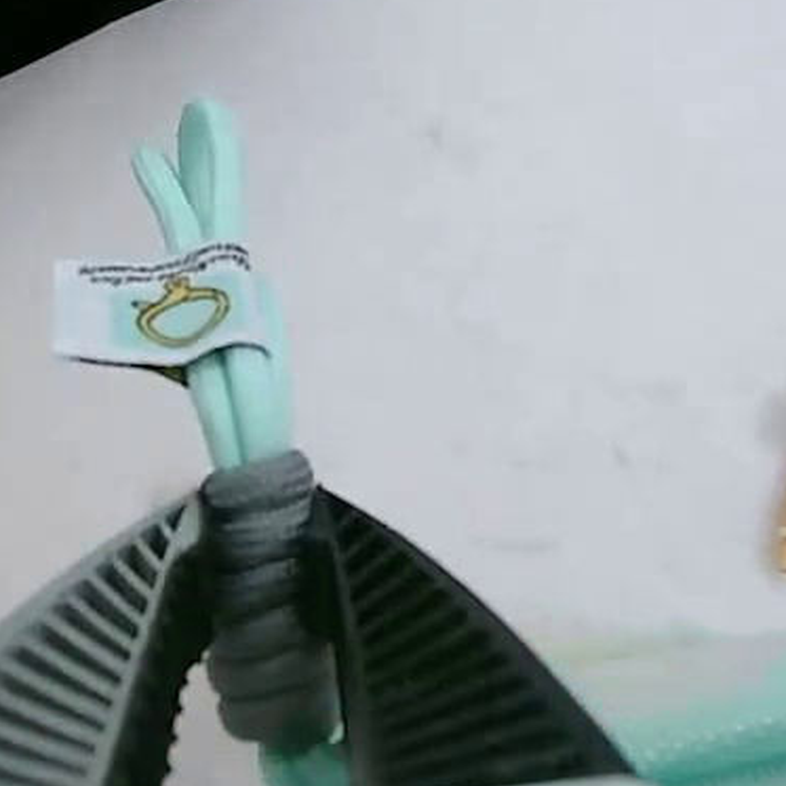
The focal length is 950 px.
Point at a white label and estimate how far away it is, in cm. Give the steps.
Pixel: (167, 312)
Endpoints: (58, 321), (255, 297)
Size in pixels = √((255 - 58)² + (321 - 297)²) = 198 px
Actual size ≈ 2.9 cm
Distance = focal length × actual size / size in pixels = 950 × 2.9 / 198 = 13.9 cm
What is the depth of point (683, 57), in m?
0.380
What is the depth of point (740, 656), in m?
0.302
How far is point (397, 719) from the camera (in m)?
0.092
